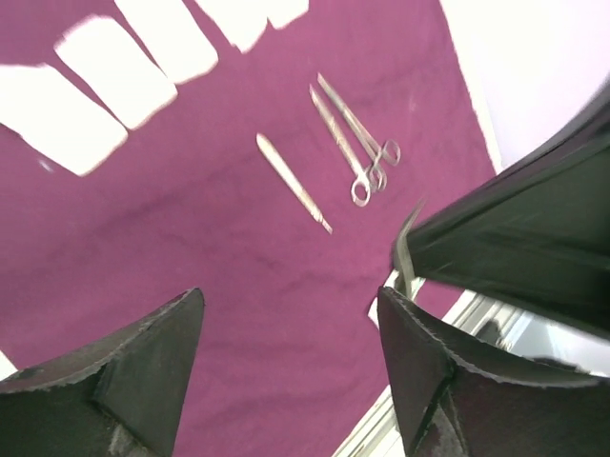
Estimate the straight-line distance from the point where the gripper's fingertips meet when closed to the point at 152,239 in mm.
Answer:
172

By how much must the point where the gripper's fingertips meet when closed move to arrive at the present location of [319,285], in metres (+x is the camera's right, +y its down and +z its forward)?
(0.017, 0.029, 0.223)

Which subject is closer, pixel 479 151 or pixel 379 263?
pixel 379 263

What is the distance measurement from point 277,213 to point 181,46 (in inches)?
6.28

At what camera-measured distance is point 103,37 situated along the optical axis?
26.3 centimetres

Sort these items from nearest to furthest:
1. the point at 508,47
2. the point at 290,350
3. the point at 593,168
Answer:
the point at 593,168 → the point at 290,350 → the point at 508,47

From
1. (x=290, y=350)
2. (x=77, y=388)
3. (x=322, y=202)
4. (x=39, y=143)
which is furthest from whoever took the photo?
(x=322, y=202)

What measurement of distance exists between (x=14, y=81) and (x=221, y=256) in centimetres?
18.0

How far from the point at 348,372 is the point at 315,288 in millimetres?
101

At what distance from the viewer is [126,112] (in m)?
0.271

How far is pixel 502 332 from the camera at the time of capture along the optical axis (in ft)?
1.921

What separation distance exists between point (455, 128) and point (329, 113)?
0.235 metres

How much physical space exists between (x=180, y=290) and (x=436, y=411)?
24.3 centimetres

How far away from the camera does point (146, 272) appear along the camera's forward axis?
275 millimetres

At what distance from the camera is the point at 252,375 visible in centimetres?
32.3

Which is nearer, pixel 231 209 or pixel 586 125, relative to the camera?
pixel 586 125

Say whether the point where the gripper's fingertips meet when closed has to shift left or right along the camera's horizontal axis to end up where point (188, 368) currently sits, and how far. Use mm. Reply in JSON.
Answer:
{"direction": "left", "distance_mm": 34}

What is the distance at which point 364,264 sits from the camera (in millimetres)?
410

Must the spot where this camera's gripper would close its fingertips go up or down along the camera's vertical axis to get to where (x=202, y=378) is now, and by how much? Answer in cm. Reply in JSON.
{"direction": "down", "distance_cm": 9.4}

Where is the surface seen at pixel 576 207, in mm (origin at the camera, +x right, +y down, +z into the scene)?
(82, -8, 114)

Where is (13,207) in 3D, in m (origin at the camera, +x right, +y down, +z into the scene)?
(-0.187, -0.015, 0.230)

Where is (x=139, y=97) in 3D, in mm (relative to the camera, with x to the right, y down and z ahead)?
(-129, -101, 276)

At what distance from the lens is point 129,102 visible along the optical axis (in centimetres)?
27.2

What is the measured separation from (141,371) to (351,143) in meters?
0.351

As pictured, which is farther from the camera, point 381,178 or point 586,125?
point 381,178

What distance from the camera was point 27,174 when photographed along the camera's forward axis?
235 millimetres

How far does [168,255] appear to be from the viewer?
0.285m
